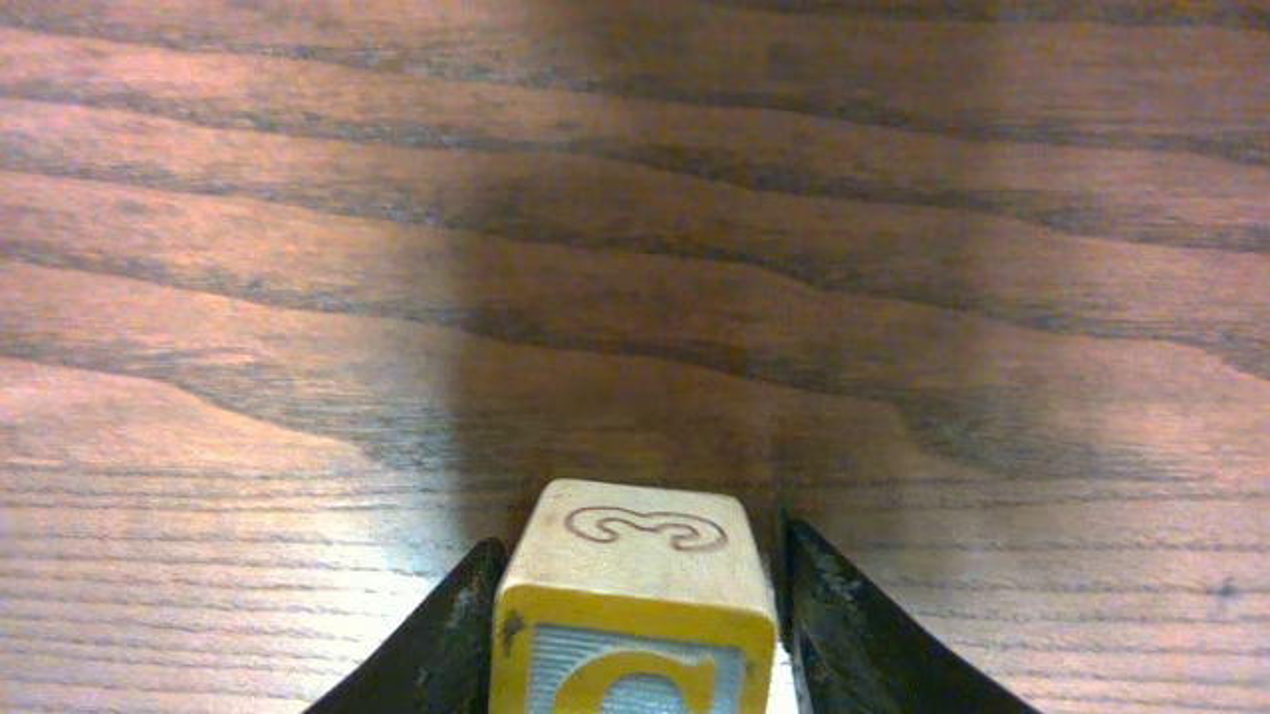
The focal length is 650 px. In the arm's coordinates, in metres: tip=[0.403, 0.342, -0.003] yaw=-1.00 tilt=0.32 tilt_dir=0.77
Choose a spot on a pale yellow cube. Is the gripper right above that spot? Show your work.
Pale yellow cube: pixel (637, 611)
Where the gripper would land: (627, 590)
Gap right in the image ≈ 0.002 m
Gap up in the image ≈ 0.009 m (measured in the arm's xy plane; from this camera angle, the point appears below the landing spot)
Image right, in the arm's axes = (cos(yaw), sin(yaw)) = (cos(-1.00), sin(-1.00)) = (0.540, -0.841)
Image up, in the arm's axes = (-sin(yaw), cos(yaw)) = (0.841, 0.540)
Move = gap right × image right + gap up × image up = 0.002 × (0.540, -0.841) + 0.009 × (0.841, 0.540) = (0.009, 0.003) m
Target = tip + move = (0.403, 0.342) + (0.009, 0.003) = (0.412, 0.345) m
Distance to move = √(0.009² + 0.003²) = 0.009 m
Lined up (within 0.02 m)? 0.009 < 0.02, so yes
